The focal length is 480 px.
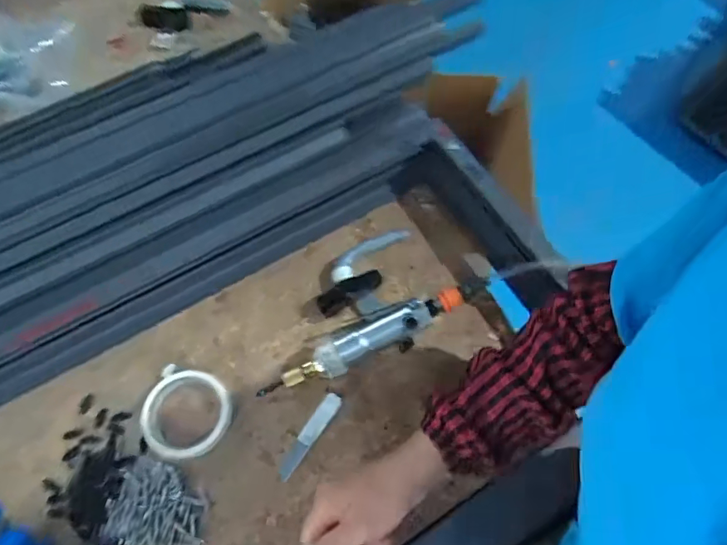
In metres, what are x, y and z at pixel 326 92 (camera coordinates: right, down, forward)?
(-0.057, -0.279, 0.752)

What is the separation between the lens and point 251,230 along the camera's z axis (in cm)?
61.9

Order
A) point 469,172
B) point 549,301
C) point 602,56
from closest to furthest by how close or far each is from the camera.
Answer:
point 549,301, point 469,172, point 602,56

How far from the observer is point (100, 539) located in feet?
1.66

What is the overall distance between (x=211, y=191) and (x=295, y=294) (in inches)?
6.88

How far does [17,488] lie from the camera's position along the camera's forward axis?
0.52 m

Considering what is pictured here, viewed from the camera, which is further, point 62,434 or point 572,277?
point 62,434

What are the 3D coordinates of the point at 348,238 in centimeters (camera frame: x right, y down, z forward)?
(-2.1, -4.8, 67.5)

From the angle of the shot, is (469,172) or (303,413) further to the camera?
(469,172)

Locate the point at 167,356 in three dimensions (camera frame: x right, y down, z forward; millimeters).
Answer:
(-243, 104, 599)

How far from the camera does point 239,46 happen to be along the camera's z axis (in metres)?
0.71

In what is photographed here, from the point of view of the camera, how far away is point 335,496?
42.1 cm

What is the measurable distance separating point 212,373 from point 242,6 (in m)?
0.60

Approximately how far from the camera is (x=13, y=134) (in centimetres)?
64.5

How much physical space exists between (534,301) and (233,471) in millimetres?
399

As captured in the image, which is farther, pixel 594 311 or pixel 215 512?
pixel 215 512

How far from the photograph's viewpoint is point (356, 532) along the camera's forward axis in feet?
1.33

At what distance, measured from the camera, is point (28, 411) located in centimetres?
56.1

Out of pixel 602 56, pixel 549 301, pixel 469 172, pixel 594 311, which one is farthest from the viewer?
pixel 602 56

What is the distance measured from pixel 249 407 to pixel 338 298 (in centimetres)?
16.4

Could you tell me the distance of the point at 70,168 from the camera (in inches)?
26.57

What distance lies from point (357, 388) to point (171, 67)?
50.4cm

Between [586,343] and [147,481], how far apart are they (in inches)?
18.40
